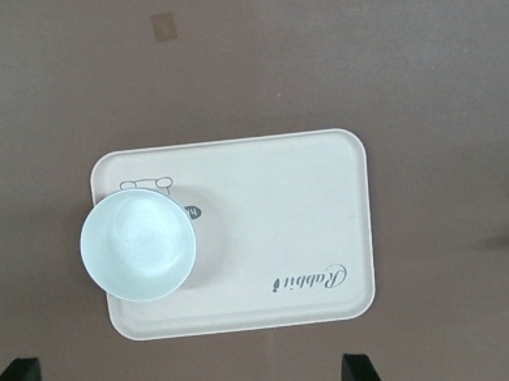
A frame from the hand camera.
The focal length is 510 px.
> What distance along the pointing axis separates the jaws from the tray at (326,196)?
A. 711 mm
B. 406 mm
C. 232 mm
B.
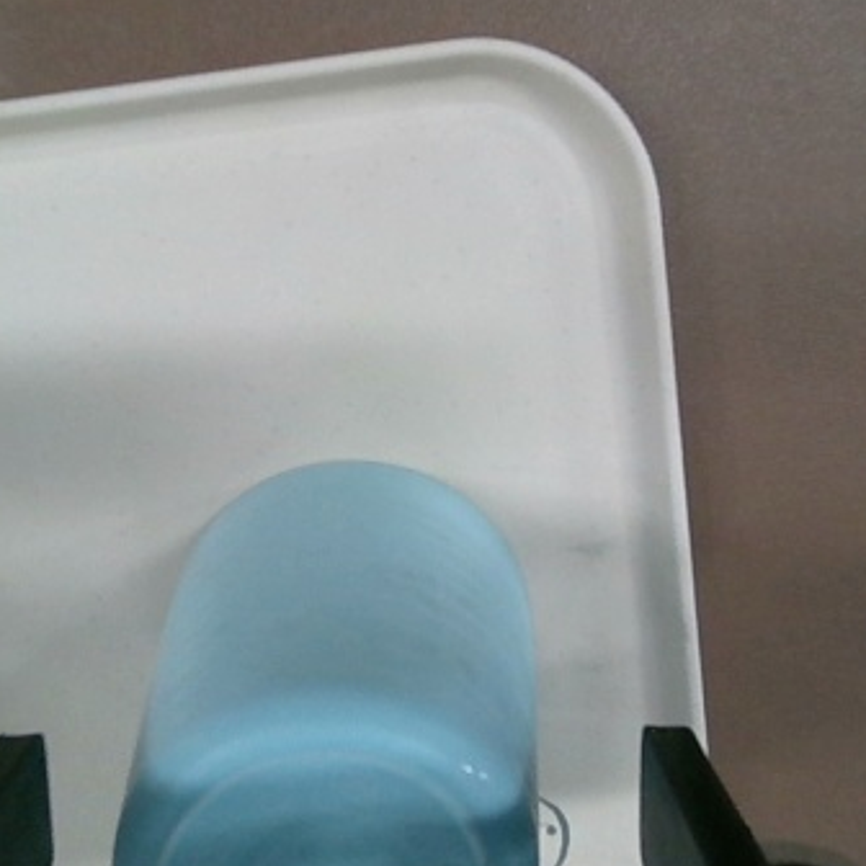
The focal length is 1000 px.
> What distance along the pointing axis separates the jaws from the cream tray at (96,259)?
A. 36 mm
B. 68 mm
A.
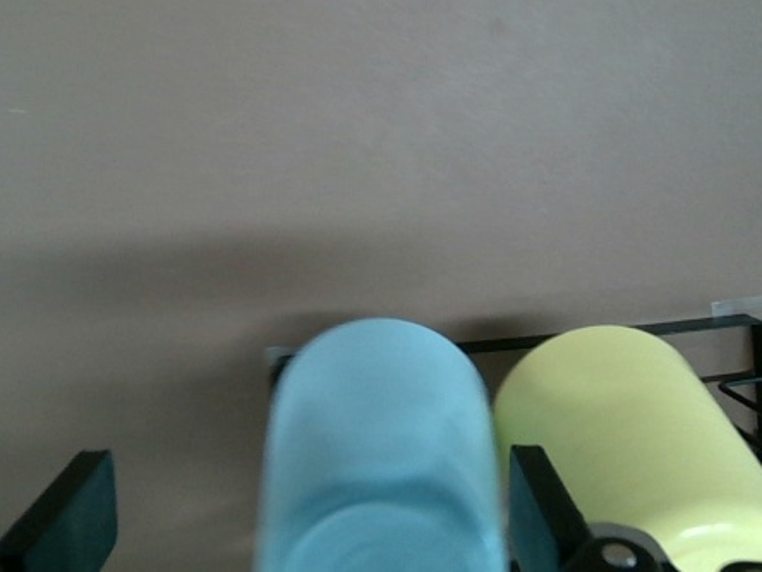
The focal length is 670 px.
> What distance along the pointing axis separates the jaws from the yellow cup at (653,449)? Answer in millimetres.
10 mm
